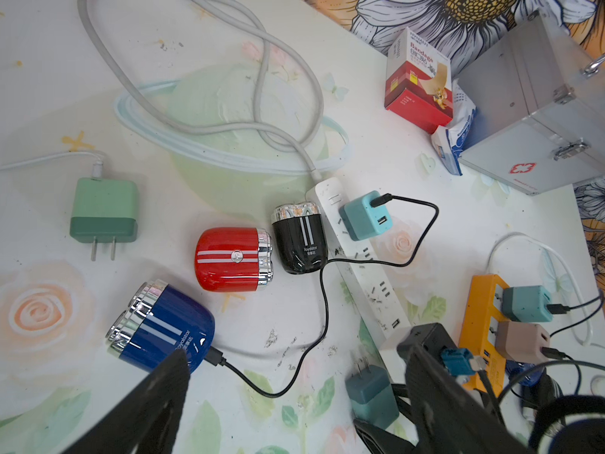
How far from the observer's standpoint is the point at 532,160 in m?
0.443

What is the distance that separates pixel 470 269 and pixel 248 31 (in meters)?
0.467

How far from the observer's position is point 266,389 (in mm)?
244

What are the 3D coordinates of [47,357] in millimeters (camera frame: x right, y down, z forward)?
(-186, 89, 186)

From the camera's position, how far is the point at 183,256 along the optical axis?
24.0 cm

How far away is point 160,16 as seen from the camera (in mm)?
287

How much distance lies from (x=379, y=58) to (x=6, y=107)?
0.490 metres

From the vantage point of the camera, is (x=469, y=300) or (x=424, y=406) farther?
(x=469, y=300)

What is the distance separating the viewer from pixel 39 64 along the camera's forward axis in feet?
0.740

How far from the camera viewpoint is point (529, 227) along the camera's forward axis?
51.9 cm

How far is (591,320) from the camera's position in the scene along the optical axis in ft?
1.751

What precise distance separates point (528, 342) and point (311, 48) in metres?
0.472

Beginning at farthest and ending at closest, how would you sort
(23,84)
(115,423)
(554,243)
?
(554,243) > (23,84) > (115,423)

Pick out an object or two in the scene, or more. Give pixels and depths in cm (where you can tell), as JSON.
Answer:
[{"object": "orange strip", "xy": [481, 314], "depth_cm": 36.2}, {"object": "blue electric shaver", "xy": [165, 326], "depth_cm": 19.3}, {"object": "black cable", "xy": [327, 316]}, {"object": "black shaver", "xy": [299, 243], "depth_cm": 26.0}, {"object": "red shaver", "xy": [233, 259], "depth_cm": 22.8}, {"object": "light teal adapter", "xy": [365, 214], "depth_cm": 25.6}]

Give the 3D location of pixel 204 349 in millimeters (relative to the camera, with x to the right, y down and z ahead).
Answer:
(-78, 91, 204)

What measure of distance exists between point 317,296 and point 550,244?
563 mm

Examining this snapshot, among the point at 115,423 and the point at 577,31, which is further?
the point at 577,31

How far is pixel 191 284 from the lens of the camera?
238 mm
